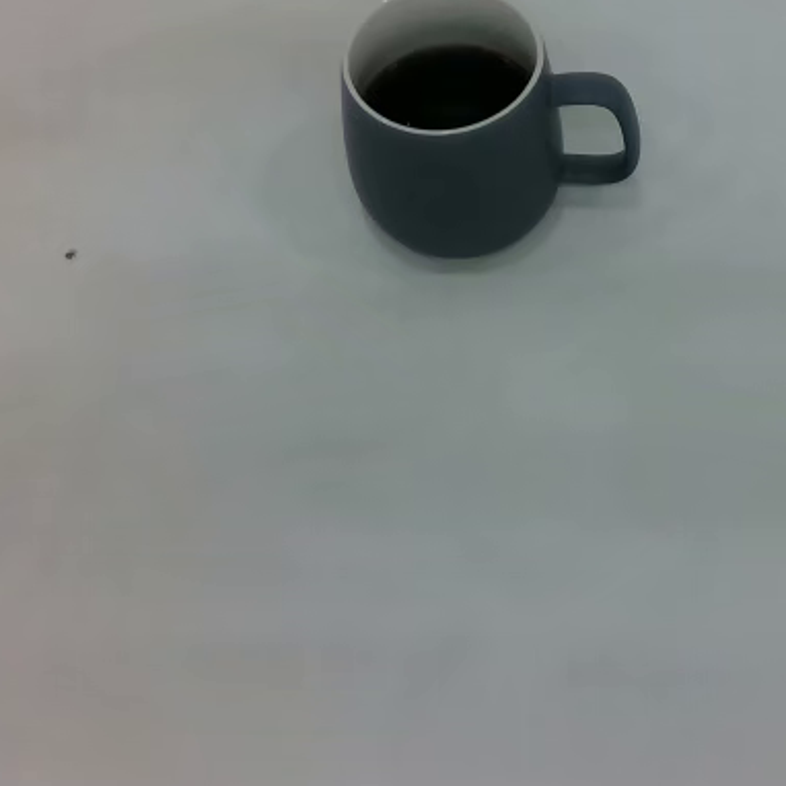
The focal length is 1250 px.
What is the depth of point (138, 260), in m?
0.57
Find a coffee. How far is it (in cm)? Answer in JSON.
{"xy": [443, 85], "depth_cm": 56.7}
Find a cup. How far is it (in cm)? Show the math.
Location: (459, 165)
Edge pixels: (353, 179), (548, 64)
Apparent size = √((548 − 353)² + (179 − 64)²) = 226 px
Physical size ≈ 10.1 cm
Depth = focal length × physical size ÷ apparent size = 1250 × 10.1 ÷ 226 = 55.9 cm
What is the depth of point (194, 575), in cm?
49.9
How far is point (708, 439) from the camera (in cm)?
52.5
